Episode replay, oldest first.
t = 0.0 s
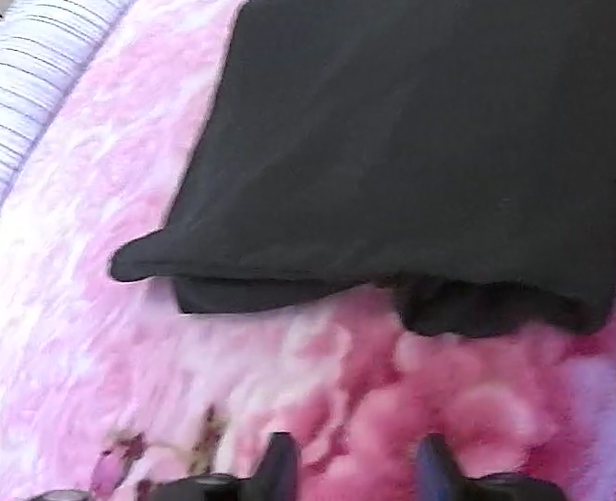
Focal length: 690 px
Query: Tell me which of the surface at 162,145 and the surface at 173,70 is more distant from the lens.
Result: Between the surface at 162,145 and the surface at 173,70, the one lying at greater depth is the surface at 173,70.
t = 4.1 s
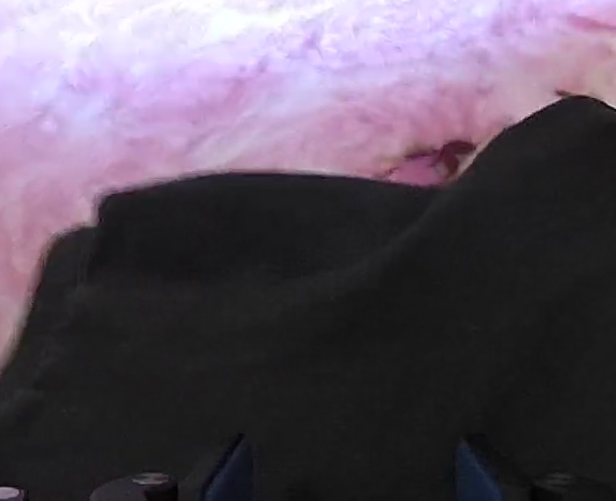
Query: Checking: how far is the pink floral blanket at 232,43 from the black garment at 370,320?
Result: The estimated distance from the black garment at 370,320 to the pink floral blanket at 232,43 is 11.3 inches.
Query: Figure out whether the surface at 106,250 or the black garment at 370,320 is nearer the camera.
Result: The black garment at 370,320 and the surface at 106,250 differ in depth, and the closer of them is the black garment at 370,320.
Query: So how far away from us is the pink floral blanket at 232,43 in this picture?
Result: The picture puts the pink floral blanket at 232,43 at a depth of 16.9 inches.
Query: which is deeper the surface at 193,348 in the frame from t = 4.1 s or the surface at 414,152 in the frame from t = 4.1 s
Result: Of the two, the surface at 193,348 in the frame from t = 4.1 s and the surface at 414,152 in the frame from t = 4.1 s, the farther is the surface at 414,152 in the frame from t = 4.1 s.
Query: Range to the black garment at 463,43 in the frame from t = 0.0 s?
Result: The depth of the black garment at 463,43 in the frame from t = 0.0 s is 10.9 inches.
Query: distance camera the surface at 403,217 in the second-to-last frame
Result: The picture puts the surface at 403,217 in the second-to-last frame at a depth of 9.5 inches.
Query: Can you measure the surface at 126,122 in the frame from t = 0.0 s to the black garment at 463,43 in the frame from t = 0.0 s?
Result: Straight-line distance, the surface at 126,122 in the frame from t = 0.0 s to the black garment at 463,43 in the frame from t = 0.0 s: 16.4 inches.
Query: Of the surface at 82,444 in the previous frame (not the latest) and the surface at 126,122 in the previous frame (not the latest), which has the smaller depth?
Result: Between the surface at 82,444 in the previous frame (not the latest) and the surface at 126,122 in the previous frame (not the latest), the one closer to the camera is the surface at 82,444 in the previous frame (not the latest).
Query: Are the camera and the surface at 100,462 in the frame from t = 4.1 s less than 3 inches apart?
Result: no
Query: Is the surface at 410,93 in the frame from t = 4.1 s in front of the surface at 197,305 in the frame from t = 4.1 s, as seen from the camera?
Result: no
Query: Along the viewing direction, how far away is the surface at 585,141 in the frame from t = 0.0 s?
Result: The estimated depth of the surface at 585,141 in the frame from t = 0.0 s from the camera is 7.9 inches.
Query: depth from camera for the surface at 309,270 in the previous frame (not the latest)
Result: The surface at 309,270 in the previous frame (not the latest) sits 10.3 inches from the camera.
